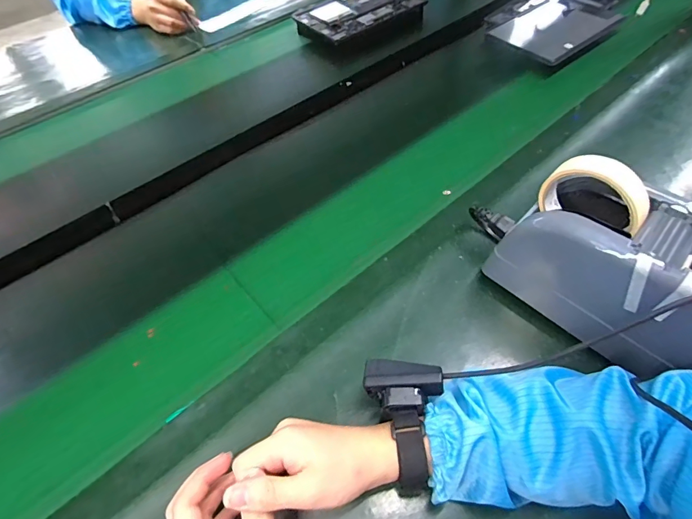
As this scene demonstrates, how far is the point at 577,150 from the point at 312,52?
0.59m

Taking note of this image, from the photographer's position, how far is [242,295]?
19.35 inches

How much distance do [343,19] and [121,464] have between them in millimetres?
851

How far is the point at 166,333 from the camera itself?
47.3 centimetres

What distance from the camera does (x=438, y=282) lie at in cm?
47.7

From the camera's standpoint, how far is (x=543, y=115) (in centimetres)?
65.0

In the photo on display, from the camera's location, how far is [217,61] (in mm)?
881

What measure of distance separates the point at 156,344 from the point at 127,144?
628mm

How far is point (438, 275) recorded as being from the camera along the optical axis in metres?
0.48

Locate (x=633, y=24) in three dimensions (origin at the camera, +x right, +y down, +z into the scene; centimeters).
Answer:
(56.0, -45.8, 75.4)

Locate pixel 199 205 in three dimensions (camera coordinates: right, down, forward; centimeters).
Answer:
(-22.8, -8.5, 65.5)

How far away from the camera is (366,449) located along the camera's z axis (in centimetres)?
31.9

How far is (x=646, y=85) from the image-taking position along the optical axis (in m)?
0.69

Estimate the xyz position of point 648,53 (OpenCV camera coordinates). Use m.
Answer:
(0.594, -0.404, 0.758)

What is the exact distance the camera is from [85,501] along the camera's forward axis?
0.37 m

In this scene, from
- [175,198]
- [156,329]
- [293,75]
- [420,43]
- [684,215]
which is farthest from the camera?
[293,75]

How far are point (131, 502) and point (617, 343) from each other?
46.8 centimetres

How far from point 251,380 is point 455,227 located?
30.6cm

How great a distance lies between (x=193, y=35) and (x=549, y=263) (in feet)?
2.90

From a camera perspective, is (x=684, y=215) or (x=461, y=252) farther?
(x=461, y=252)

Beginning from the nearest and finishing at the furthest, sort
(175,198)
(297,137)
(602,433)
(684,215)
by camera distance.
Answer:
1. (602,433)
2. (684,215)
3. (175,198)
4. (297,137)

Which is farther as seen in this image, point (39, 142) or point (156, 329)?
point (39, 142)

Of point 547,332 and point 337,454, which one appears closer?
point 337,454
